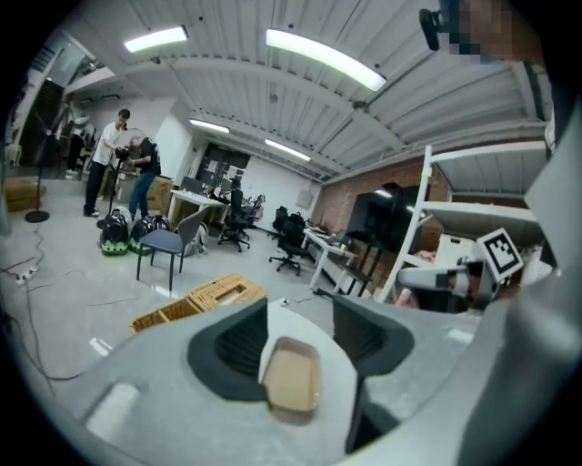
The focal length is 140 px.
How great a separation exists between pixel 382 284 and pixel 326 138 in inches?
113.84

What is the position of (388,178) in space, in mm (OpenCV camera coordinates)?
(1588, -919, 2018)

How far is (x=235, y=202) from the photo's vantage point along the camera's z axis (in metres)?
2.216

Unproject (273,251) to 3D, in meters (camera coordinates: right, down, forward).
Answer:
(-0.524, 0.444, 3.073)

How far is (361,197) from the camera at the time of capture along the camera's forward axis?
1.886 m

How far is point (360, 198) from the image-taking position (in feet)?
6.251

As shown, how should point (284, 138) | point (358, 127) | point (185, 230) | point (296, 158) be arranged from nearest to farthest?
1. point (185, 230)
2. point (358, 127)
3. point (284, 138)
4. point (296, 158)

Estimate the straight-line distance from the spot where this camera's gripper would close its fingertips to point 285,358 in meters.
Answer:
0.281

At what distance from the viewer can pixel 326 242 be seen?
2217 mm

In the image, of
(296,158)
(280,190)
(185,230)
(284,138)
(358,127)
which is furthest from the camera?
(280,190)

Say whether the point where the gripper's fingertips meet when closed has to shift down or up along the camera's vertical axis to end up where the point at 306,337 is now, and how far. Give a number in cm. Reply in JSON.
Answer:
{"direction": "down", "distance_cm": 25.9}

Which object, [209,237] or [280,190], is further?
[280,190]

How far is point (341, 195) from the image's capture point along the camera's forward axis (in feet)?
11.170

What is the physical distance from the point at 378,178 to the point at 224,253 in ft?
9.879

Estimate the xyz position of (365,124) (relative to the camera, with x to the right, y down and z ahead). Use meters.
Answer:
(1.011, -1.591, 1.588)

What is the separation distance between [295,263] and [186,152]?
4.382 meters

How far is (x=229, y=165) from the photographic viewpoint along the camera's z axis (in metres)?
4.084

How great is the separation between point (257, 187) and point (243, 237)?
1992 mm

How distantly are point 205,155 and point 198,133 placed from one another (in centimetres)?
83.6

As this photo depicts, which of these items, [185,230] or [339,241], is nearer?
[185,230]

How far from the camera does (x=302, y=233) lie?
2.803 metres

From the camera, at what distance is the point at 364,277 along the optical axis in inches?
55.73

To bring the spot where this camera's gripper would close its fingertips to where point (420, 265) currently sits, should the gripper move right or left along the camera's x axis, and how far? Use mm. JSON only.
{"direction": "right", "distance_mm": 796}

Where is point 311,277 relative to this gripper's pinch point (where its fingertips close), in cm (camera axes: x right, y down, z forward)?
(26.8, 77.0, 232.0)

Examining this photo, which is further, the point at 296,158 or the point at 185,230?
the point at 296,158

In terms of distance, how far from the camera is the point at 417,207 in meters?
0.826

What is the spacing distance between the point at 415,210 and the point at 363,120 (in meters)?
1.621
